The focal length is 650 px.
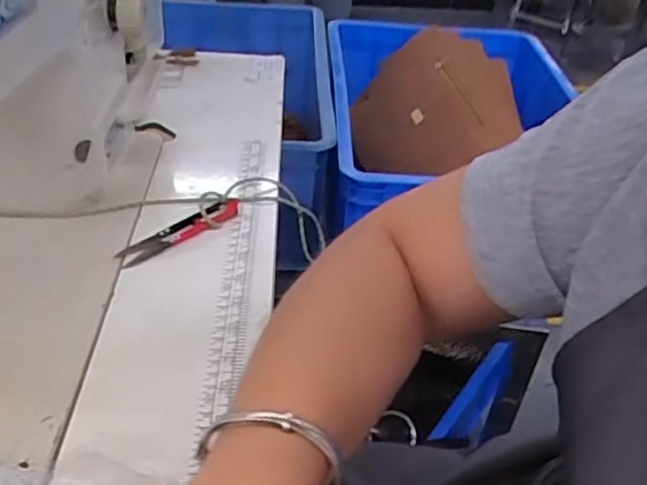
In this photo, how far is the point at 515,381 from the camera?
906 millimetres

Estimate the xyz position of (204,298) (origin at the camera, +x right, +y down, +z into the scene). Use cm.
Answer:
(-8.3, 3.9, 45.2)

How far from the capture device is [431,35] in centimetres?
103.3

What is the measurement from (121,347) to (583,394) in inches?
10.65

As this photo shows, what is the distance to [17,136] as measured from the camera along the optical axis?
452 mm

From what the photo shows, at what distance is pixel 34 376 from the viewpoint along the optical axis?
39.7cm

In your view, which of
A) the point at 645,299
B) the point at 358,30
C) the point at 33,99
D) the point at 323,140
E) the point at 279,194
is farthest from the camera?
the point at 358,30

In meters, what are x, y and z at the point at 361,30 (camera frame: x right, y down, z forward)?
(0.064, -0.355, 1.092)

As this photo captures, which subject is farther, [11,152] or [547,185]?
[11,152]

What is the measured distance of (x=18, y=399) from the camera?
381 millimetres

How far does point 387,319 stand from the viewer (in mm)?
332

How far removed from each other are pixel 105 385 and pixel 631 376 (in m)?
0.28

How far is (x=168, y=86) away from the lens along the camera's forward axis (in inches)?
27.36

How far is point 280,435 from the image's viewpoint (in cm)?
25.2

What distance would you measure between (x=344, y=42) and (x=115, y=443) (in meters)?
0.82

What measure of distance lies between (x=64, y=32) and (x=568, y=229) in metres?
0.34

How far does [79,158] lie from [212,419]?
0.23 metres

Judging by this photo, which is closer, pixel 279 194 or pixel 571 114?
pixel 571 114

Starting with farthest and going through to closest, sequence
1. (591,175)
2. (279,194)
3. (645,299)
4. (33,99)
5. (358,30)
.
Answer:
(358,30)
(279,194)
(33,99)
(591,175)
(645,299)

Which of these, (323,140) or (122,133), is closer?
(122,133)

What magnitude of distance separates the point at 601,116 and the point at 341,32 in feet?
2.63

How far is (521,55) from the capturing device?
109.3cm

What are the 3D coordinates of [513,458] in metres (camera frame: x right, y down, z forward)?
(0.150, 0.171, 0.516)
